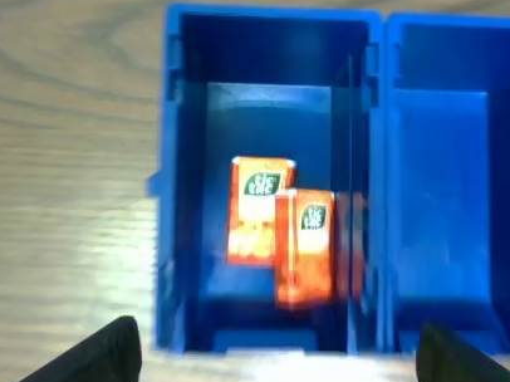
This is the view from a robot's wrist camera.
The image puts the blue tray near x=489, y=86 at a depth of 25.5 cm.
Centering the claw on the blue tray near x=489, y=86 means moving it 12.6 cm to the right and 2.2 cm up.
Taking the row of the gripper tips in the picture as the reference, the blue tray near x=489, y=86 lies above it.
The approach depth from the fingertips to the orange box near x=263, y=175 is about 14.0 cm.
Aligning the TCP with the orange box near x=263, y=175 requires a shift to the left.
